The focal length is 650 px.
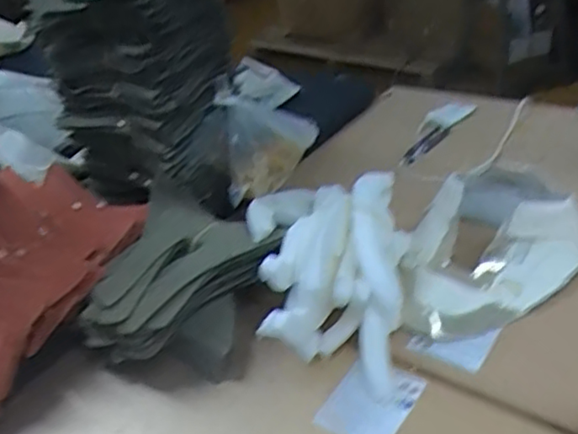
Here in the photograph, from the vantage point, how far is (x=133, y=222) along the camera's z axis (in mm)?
719

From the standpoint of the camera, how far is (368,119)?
3.316ft

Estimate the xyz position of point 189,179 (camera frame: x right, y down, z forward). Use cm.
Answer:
(-11.0, -4.2, 71.7)

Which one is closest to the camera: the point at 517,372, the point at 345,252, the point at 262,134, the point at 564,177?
the point at 517,372

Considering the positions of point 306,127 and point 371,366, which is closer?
point 371,366

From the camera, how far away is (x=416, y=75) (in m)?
2.448

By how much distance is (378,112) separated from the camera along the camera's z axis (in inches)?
40.21

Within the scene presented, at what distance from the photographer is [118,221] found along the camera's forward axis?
718 mm

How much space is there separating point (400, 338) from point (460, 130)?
0.405 metres

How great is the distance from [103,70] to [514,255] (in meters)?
0.492

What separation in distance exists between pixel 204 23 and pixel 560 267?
461 millimetres

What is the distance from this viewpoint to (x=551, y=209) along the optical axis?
652mm

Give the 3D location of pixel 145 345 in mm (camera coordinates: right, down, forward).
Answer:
(-137, 122, 616)

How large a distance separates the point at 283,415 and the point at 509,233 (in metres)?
0.288

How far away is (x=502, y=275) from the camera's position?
645 mm

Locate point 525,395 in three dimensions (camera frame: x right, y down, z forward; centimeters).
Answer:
(20.8, 15.7, 56.6)

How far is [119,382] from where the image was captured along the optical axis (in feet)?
2.122

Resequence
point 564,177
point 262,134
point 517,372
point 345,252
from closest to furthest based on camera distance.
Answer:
point 517,372
point 345,252
point 262,134
point 564,177

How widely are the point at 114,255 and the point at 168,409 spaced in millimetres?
175

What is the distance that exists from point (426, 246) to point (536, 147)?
27.5cm

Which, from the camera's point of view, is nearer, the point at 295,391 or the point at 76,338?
the point at 295,391

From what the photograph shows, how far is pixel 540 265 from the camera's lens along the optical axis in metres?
0.640

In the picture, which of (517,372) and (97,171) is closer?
(517,372)
